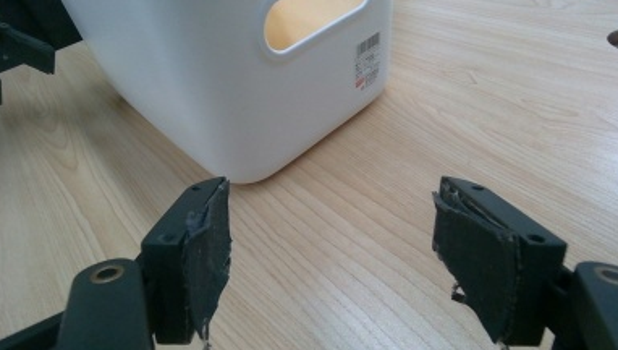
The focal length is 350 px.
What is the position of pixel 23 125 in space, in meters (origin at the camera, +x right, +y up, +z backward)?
(-0.286, 0.049, -0.344)

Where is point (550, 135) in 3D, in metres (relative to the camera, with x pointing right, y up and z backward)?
(0.162, 0.027, -0.238)

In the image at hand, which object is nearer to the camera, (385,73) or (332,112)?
(332,112)

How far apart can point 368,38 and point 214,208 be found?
0.18 metres

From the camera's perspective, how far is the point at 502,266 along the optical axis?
0.240ft

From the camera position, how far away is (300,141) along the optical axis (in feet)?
0.77

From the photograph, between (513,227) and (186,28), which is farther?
(186,28)

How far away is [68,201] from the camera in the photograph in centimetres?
25.5

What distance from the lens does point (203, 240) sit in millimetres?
77

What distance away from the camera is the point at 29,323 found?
188 mm

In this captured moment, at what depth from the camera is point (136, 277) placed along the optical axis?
6.4cm

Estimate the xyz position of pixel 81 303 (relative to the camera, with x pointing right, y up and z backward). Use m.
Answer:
(-0.038, -0.021, -0.057)

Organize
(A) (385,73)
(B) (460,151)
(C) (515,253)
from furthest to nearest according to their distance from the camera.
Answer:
(A) (385,73) > (B) (460,151) > (C) (515,253)

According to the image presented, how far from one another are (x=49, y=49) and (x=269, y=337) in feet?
1.01

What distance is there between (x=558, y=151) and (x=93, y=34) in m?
0.33

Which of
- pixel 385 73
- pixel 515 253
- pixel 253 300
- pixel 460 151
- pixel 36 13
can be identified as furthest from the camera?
pixel 36 13

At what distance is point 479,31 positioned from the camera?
0.35m

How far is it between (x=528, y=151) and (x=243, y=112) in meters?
0.18

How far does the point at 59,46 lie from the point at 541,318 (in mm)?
1397

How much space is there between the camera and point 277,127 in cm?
21.1

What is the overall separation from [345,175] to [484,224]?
15.8cm

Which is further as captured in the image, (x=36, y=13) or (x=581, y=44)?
(x=36, y=13)

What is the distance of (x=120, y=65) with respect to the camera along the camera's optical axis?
0.25 metres
